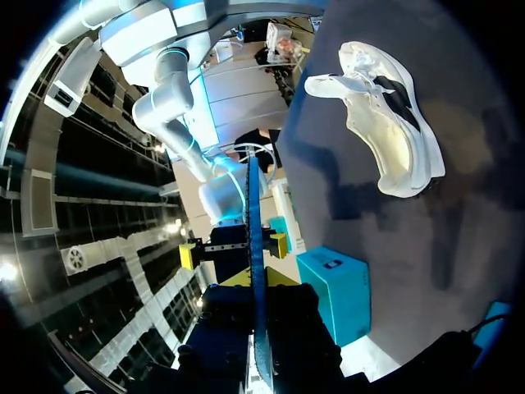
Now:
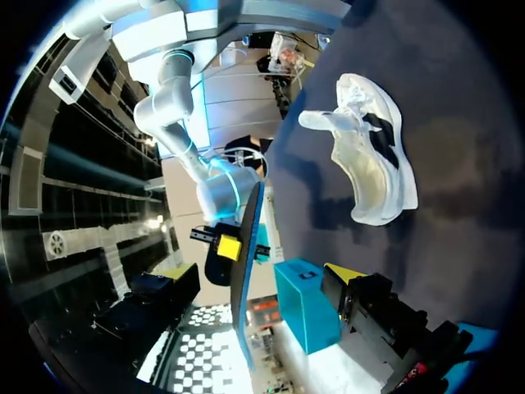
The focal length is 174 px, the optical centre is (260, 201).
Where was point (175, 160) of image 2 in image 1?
[186, 162]
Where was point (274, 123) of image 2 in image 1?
[281, 114]
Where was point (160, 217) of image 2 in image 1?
[178, 220]
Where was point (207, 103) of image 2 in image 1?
[211, 102]
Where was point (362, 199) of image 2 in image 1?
[387, 169]
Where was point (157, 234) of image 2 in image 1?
[177, 238]
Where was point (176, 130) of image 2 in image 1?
[177, 127]
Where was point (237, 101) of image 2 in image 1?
[240, 96]
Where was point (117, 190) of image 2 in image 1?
[132, 199]
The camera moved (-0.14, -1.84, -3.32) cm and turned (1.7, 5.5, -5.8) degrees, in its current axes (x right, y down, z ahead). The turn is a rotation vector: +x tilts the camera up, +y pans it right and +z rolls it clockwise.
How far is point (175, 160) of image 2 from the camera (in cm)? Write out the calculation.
Same point in image 1: (186, 162)
Lens distortion: too large to triangulate
Estimated depth ≈ 209.2 cm
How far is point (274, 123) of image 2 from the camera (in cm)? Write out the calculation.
Same point in image 1: (281, 114)
Lens distortion: too large to triangulate
Estimated depth ≈ 235.2 cm
